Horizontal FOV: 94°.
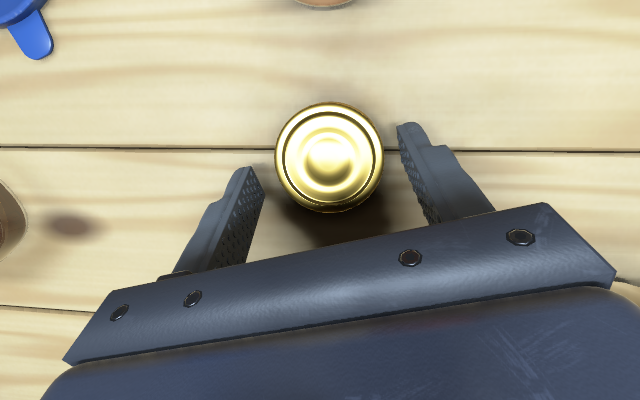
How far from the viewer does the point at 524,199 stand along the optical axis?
16.5 centimetres

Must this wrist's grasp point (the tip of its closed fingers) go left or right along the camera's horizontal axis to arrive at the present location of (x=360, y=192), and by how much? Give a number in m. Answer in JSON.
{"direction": "right", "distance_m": 0.019}

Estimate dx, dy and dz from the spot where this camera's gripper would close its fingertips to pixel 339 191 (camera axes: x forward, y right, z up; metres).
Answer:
(0.008, 0.008, -0.015)

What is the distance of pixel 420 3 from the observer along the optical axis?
0.475 ft

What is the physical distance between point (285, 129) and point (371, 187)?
5.5 cm

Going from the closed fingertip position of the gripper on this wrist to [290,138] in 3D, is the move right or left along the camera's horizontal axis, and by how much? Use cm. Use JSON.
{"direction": "left", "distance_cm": 1.9}

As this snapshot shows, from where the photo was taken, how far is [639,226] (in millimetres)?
162

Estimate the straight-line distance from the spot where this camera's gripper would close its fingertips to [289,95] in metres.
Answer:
0.044

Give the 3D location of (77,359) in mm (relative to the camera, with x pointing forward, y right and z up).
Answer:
(66, -54, -36)

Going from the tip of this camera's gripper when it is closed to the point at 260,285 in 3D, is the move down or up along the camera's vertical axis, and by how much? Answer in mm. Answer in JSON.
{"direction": "down", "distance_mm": 39}

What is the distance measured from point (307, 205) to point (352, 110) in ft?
0.183

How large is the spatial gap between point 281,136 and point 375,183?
0.183ft

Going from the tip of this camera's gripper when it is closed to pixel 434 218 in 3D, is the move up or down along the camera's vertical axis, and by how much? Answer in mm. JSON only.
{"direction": "down", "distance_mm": 25}

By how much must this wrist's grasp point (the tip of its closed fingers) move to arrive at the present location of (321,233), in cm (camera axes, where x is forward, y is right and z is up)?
(3.0, -0.2, -4.0)

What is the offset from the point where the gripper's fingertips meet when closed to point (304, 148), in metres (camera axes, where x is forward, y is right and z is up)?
(0.004, -0.011, 0.008)

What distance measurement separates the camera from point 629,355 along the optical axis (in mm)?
37

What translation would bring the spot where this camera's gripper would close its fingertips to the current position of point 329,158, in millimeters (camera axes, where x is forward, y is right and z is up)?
(3, 2, 3)

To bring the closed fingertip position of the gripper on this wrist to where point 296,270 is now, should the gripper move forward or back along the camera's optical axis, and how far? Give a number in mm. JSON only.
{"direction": "back", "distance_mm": 88}

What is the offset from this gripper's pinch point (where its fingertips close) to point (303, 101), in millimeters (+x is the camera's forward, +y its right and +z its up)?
(9, -12, 35)

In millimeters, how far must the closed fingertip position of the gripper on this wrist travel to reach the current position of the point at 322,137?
14
